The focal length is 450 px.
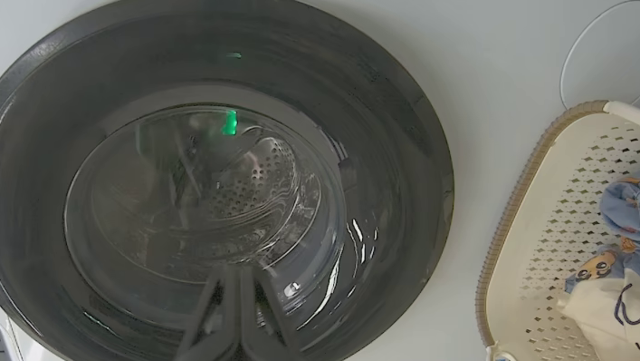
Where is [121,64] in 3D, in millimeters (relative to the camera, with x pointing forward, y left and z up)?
(321, 148, 88)

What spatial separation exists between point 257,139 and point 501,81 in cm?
22.4

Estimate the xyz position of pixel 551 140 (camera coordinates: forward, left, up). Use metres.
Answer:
(0.458, -0.205, 0.036)

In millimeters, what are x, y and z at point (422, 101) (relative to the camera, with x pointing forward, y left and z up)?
(390, -80, 63)

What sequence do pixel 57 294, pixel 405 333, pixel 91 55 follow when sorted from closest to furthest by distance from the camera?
1. pixel 91 55
2. pixel 57 294
3. pixel 405 333

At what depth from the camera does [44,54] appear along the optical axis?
30.1 centimetres

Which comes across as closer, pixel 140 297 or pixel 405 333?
pixel 140 297

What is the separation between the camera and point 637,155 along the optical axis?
46.9 cm

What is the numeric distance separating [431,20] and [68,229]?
0.38 metres

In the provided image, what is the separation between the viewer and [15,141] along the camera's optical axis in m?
0.32

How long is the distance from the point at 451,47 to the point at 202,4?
8.40 inches

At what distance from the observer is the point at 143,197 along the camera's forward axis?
0.45m

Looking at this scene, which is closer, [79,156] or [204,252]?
[79,156]

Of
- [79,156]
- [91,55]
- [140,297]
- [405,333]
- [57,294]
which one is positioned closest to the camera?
[91,55]

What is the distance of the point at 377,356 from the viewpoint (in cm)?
59.9

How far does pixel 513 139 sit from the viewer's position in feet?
1.56

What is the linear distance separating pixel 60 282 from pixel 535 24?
0.50m

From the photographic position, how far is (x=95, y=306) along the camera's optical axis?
0.45 meters

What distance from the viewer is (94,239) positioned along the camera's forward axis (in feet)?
1.44

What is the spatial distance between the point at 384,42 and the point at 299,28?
0.286ft

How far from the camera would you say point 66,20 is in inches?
12.82

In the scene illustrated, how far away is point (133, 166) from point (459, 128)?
0.31 metres
